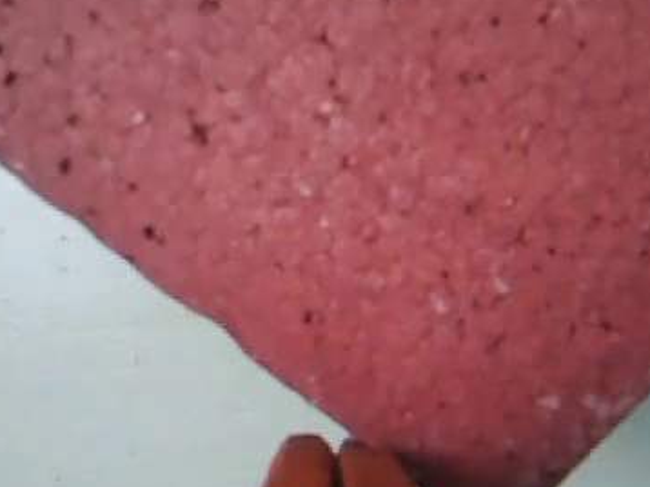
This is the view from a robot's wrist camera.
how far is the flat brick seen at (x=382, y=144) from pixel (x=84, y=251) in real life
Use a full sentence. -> The real-world distance between pixel (x=84, y=251) and the flat brick seen at (x=382, y=144) is approximately 118 millimeters.
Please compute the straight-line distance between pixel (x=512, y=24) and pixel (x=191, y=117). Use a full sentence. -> Pixel (x=512, y=24) and pixel (x=191, y=117) sit about 41 millimeters from each other.
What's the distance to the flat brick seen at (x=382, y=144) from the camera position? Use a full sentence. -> The depth of the flat brick seen at (x=382, y=144) is 111 millimeters.
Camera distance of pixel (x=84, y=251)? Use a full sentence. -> Seen from the camera, pixel (x=84, y=251) lies at a depth of 210 millimeters.
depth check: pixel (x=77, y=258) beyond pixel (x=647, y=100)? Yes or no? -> yes
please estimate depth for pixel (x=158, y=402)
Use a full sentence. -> Judging by eye, pixel (x=158, y=402) is 217 millimeters from the camera.
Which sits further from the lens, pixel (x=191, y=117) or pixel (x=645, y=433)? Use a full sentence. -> Between pixel (x=645, y=433) and pixel (x=191, y=117), the object deeper in the scene is pixel (x=645, y=433).
